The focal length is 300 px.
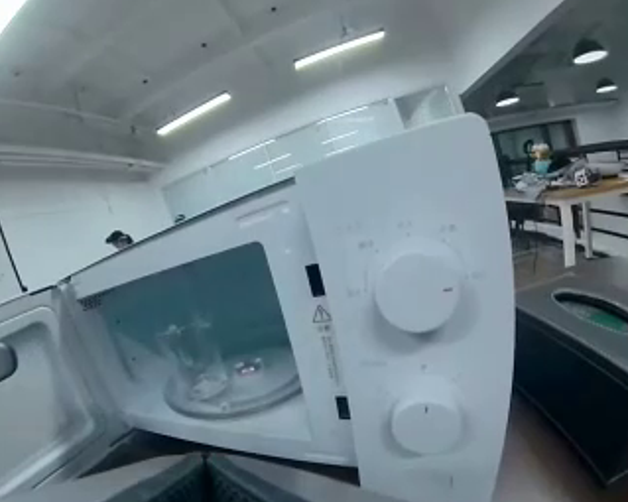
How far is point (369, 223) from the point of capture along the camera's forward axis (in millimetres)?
157

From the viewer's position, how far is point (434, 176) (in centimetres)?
14.4

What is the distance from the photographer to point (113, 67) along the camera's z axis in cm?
317.9

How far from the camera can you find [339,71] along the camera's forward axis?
181.63 inches

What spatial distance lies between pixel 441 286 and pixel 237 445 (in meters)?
0.26

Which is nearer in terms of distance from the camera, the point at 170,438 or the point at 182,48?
the point at 170,438

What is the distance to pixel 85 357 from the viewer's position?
29.1 cm

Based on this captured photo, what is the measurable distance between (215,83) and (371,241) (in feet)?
17.77

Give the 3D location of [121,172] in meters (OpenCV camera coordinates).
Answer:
(-3.136, -1.493, 4.352)

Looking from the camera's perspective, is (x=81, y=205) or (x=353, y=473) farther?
(x=81, y=205)

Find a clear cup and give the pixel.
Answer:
(193,351)

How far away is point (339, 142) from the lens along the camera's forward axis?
15.652 feet

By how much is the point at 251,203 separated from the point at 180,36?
4509mm

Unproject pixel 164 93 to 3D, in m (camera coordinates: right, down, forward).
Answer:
(-2.161, -2.618, 4.179)

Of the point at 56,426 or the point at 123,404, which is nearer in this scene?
the point at 56,426

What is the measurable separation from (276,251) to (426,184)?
0.343ft

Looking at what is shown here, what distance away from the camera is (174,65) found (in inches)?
151.42

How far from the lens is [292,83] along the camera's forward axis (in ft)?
15.37
